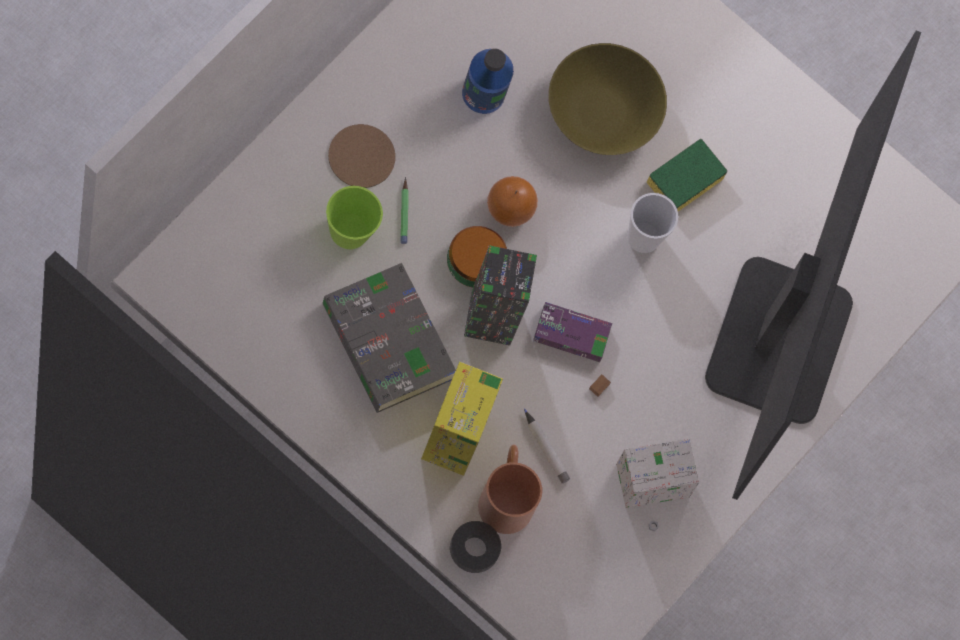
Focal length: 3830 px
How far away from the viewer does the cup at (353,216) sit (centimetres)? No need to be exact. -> approx. 549 cm
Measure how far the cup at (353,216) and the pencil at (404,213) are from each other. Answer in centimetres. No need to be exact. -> approx. 7 cm
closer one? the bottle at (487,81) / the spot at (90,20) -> the bottle at (487,81)
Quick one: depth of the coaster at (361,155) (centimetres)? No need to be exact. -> approx. 552 cm
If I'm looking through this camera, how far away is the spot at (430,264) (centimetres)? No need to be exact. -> approx. 548 cm
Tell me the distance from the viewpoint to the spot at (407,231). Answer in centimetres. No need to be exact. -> approx. 549 cm
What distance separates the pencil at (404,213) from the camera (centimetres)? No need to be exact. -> approx. 549 cm
